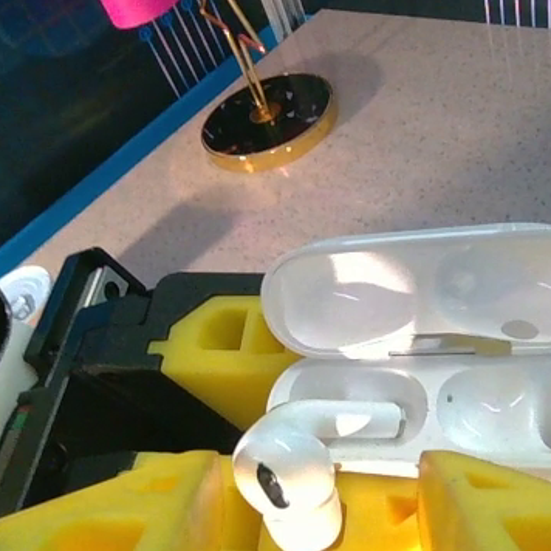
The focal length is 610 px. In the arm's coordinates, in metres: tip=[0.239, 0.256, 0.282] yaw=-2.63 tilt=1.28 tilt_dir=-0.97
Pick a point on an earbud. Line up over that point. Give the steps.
Earbud: at (290, 480)
Where the gripper would land: (323, 488)
Gap right in the image ≈ -0.004 m
Gap up in the image ≈ 0.000 m
Image right, in the arm's axes = (cos(yaw), sin(yaw)) = (cos(-2.63), sin(-2.63)) = (-0.872, -0.490)
Image up, in the arm's axes = (-sin(yaw), cos(yaw)) = (0.490, -0.872)
Move = gap right × image right + gap up × image up = -0.004 × (-0.872, -0.490) + 0.000 × (0.490, -0.872) = (0.003, 0.002) m
Target = tip + move = (0.239, 0.256) + (0.003, 0.002) = (0.242, 0.258) m
Length of the move = √(0.003² + 0.002²) = 0.004 m
Lined up already (within 0.02 m)? 0.004 < 0.02, so yes
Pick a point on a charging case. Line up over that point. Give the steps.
Charging case: at (451, 414)
Where the gripper would land: (323, 488)
Gap right in the image ≈ 0.021 m
Gap up in the image ≈ 0.013 m
Image right, in the arm's axes = (cos(yaw), sin(yaw)) = (cos(-2.63), sin(-2.63)) = (-0.872, -0.490)
Image up, in the arm's axes = (-sin(yaw), cos(yaw)) = (0.490, -0.872)
Move = gap right × image right + gap up × image up = 0.021 × (-0.872, -0.490) + 0.013 × (0.490, -0.872) = (-0.012, -0.022) m
Target = tip + move = (0.239, 0.256) + (-0.012, -0.022) = (0.227, 0.234) m
Length of the move = √((-0.012)² + (-0.022)²) = 0.025 m
Lined up already (within 0.02 m)? 0.025 ≥ 0.02, so no
